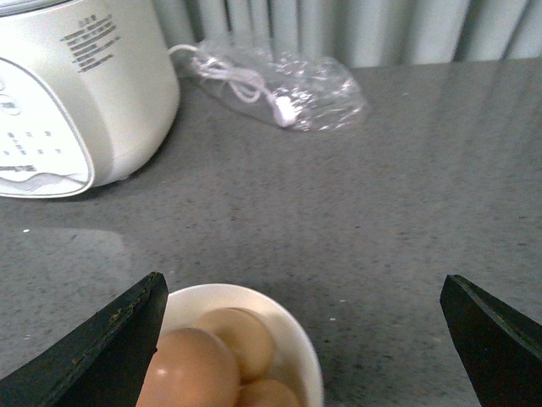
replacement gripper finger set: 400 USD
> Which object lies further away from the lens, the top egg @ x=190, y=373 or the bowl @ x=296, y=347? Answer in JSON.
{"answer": "bowl"}
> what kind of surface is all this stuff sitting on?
a dark grey speckled countertop
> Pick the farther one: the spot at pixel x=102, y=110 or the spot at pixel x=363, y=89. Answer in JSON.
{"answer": "spot at pixel x=363, y=89"}
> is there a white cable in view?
Yes, there's a white cable near the back.
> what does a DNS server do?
It translates domain names into IP addresses.
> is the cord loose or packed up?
bundled in a clear plastic bag
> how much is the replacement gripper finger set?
The replacement gripper finger set costs 400 USD.
